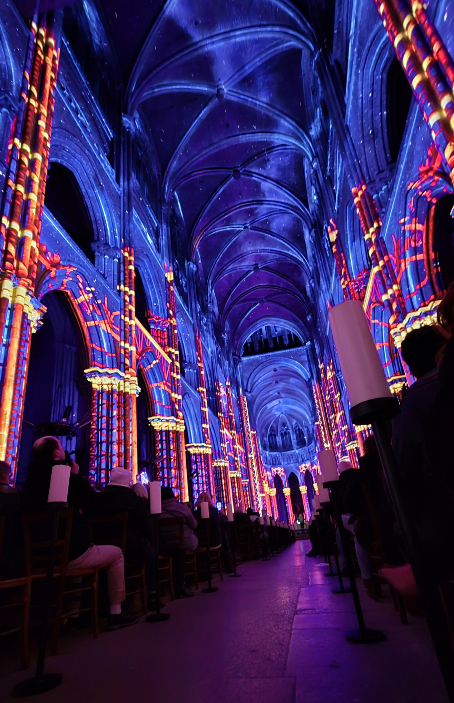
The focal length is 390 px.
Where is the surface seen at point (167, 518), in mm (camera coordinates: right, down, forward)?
(-635, 1775, 4125)

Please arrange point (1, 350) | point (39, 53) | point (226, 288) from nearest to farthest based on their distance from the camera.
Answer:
1. point (1, 350)
2. point (39, 53)
3. point (226, 288)

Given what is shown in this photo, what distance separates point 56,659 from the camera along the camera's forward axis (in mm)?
2115

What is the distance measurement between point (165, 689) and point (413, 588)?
1068 millimetres

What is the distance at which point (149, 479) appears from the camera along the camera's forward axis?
441 inches

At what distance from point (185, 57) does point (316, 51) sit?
14.1ft

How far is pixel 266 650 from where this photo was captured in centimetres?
181

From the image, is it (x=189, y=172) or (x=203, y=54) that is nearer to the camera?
(x=203, y=54)

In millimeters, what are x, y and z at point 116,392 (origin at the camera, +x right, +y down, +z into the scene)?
(-2255, 830, 7918)

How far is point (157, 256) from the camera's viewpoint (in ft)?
41.8

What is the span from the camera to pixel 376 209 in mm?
7676

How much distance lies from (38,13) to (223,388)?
17105 millimetres

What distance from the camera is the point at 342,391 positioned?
15750 mm

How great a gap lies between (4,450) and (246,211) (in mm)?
17623

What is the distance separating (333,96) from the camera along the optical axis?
31.0ft

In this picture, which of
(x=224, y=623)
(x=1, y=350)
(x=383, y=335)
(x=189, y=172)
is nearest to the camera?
(x=224, y=623)

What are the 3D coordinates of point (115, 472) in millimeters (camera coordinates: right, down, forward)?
(-970, 1052, 3393)

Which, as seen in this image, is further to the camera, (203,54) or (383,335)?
(203,54)

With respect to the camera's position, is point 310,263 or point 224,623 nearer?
point 224,623

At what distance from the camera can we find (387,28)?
522cm

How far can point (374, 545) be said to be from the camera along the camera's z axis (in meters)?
2.79

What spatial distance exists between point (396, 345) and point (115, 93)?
1070 centimetres

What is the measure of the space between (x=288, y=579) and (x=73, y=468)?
2694mm
